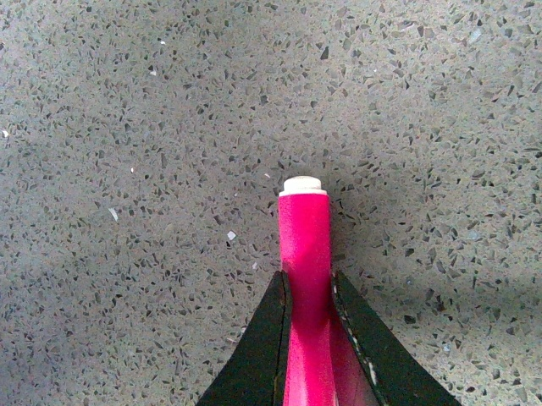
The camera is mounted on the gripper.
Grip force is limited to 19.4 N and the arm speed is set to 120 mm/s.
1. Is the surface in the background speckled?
Yes, it is speckled.
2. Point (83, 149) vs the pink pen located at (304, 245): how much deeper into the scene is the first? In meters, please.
0.046m
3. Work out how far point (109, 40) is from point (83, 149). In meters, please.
0.046m
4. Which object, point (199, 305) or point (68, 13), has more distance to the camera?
point (68, 13)
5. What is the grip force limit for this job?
19.4 N
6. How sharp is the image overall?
The picture is a little soft and grainy, but the main shapes are clear.
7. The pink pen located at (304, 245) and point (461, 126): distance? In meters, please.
0.061m
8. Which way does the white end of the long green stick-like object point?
It points up, but the object is bright pink, not green.
